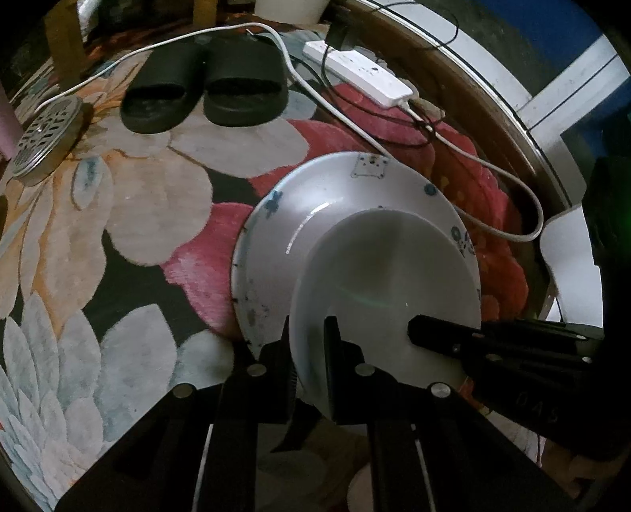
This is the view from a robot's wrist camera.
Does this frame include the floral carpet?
yes
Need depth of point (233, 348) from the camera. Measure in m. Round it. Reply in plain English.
About 0.17 meters.
